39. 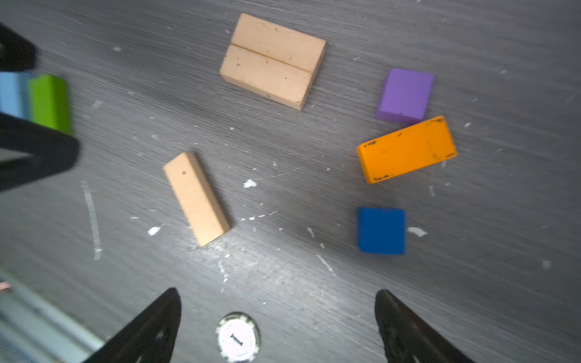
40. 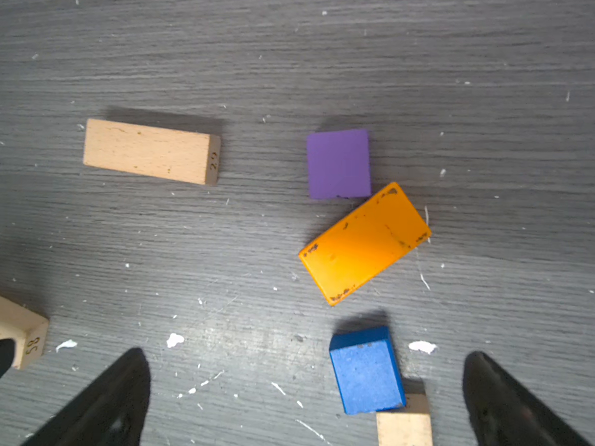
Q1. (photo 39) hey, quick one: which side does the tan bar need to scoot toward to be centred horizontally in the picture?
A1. Right.

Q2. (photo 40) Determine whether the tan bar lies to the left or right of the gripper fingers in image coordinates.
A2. Right.

